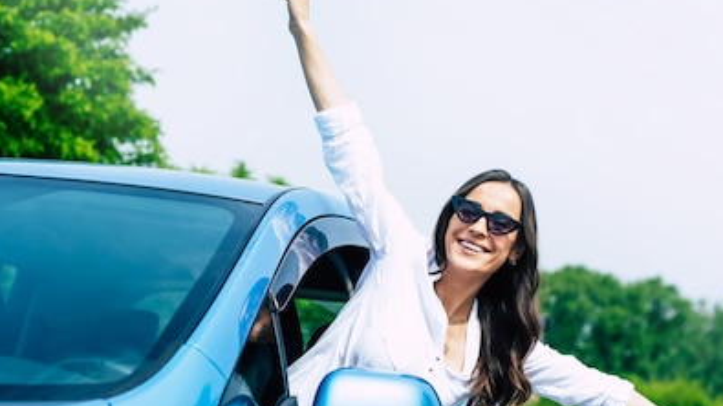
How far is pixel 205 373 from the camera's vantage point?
260 centimetres

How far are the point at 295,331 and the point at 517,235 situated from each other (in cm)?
71

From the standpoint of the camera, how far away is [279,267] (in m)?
3.21

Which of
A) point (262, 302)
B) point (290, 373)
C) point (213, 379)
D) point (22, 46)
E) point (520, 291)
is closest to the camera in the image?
point (213, 379)

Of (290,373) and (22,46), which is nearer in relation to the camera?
(290,373)

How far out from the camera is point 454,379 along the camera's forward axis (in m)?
4.01

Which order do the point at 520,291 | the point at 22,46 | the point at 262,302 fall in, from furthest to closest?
1. the point at 22,46
2. the point at 520,291
3. the point at 262,302

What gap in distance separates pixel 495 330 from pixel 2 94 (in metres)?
31.6

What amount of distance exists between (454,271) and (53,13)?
110 ft

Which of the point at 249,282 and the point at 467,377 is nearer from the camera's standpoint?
the point at 249,282

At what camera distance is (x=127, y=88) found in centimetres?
3739

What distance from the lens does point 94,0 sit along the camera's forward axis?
1510 inches

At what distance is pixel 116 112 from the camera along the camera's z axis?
3670cm

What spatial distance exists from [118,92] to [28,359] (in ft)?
116

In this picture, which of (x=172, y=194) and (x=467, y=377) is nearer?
(x=172, y=194)

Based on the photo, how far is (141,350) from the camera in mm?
2659

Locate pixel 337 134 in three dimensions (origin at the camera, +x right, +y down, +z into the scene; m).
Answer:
(-0.06, -0.17, 3.91)

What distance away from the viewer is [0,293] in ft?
9.62

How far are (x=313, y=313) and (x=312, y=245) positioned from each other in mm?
2368

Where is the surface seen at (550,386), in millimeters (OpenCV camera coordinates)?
(523, 511, 4354)

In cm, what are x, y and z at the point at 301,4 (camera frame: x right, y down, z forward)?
(-17, -55, 430)

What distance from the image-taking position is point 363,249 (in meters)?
4.44

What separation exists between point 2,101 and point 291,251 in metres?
32.3
